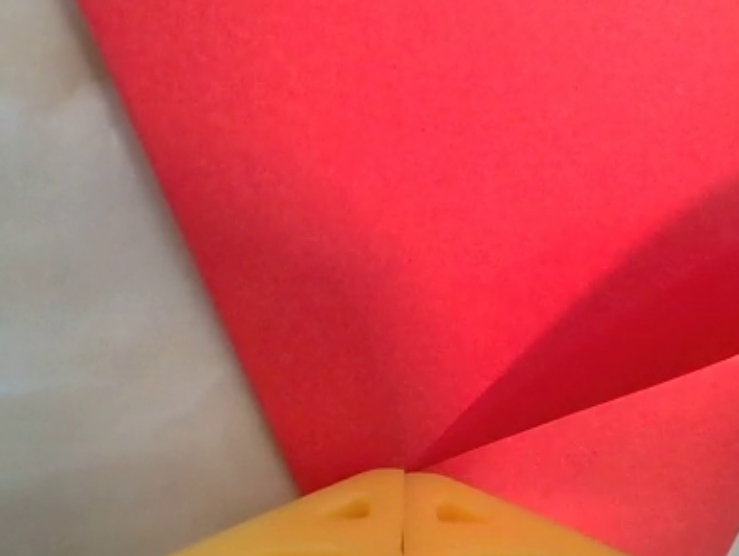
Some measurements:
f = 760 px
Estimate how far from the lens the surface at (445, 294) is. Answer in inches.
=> Depth: 3.7 in.
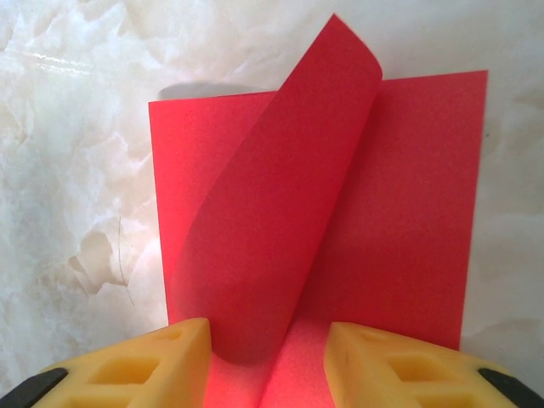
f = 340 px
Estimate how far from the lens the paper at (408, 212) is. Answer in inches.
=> Depth: 2.9 in.
